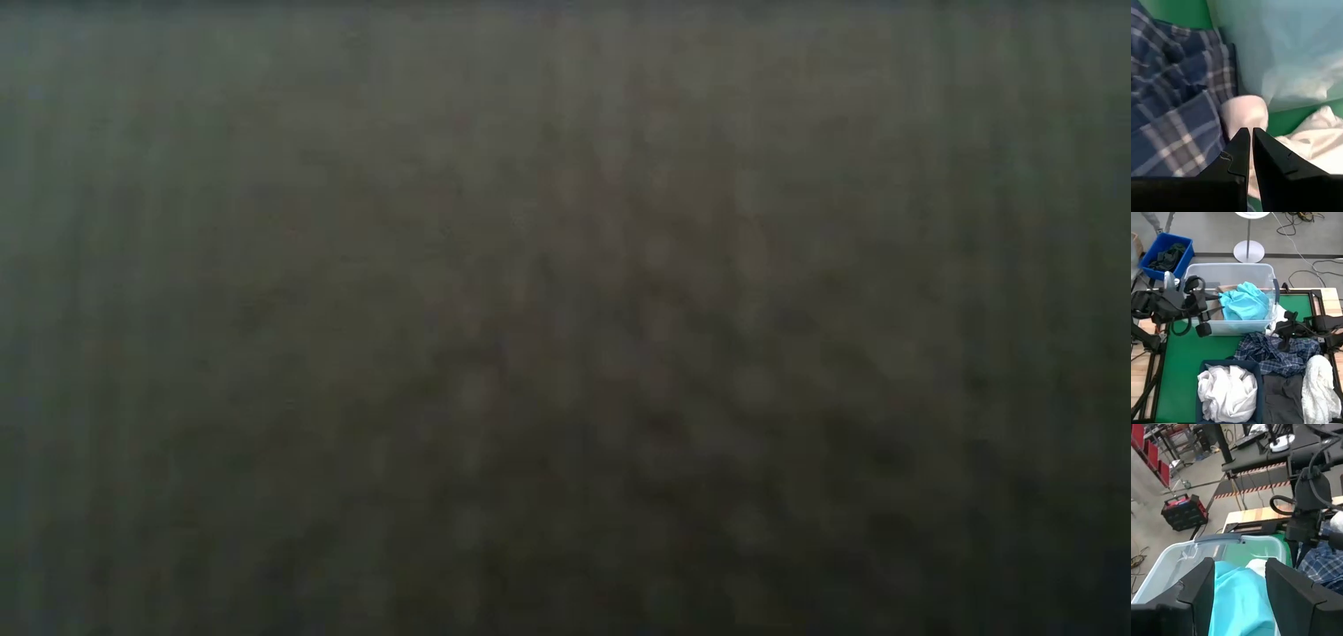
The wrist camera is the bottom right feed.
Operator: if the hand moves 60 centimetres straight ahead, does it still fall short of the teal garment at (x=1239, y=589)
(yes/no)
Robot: No.
